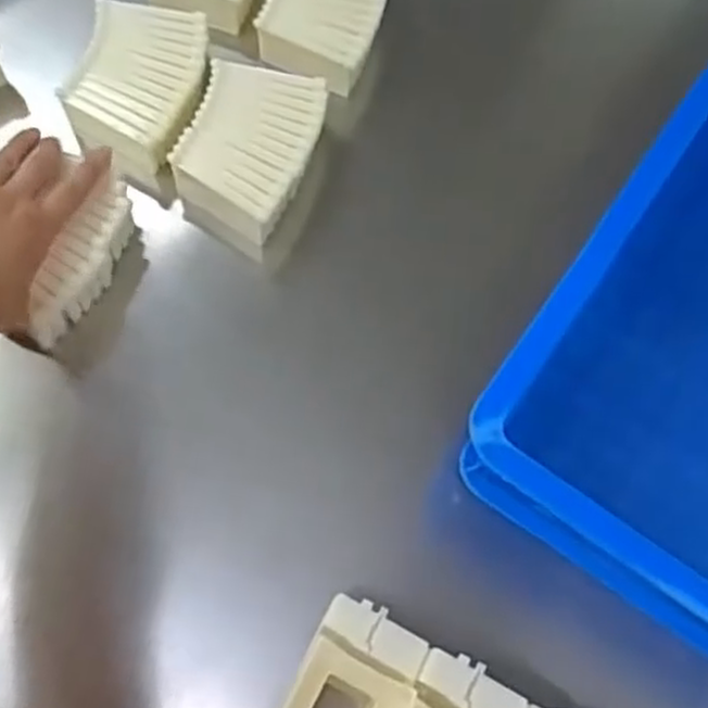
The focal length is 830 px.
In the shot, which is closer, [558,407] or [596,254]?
[596,254]

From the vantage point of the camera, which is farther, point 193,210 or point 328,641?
point 193,210

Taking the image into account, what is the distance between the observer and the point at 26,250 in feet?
1.514

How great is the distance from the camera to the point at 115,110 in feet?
1.767

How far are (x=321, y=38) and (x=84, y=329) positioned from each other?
257mm

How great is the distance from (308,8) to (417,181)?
144 millimetres

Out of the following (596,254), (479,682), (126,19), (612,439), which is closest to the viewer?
(479,682)

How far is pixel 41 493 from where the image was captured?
1.681 feet

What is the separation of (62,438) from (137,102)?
224 mm

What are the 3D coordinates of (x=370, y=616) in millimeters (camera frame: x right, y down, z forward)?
(8, 122, 390)

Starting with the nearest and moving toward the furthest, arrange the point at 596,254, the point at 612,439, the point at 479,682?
the point at 479,682
the point at 596,254
the point at 612,439

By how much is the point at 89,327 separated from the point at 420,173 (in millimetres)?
260

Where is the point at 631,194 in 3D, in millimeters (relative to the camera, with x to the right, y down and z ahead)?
(154, -89, 464)

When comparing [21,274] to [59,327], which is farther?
[59,327]

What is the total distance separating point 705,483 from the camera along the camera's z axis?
49.7 centimetres

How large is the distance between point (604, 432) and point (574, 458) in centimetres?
2.5

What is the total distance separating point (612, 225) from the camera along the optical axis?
0.457 m

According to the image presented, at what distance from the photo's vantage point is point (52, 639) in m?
0.507

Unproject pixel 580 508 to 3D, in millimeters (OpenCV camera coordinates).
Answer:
(111, 76, 412)

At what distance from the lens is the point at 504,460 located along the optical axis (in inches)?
16.05

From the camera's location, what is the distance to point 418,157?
606 mm

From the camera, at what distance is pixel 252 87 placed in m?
0.547

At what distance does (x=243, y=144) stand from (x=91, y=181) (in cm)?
9.9
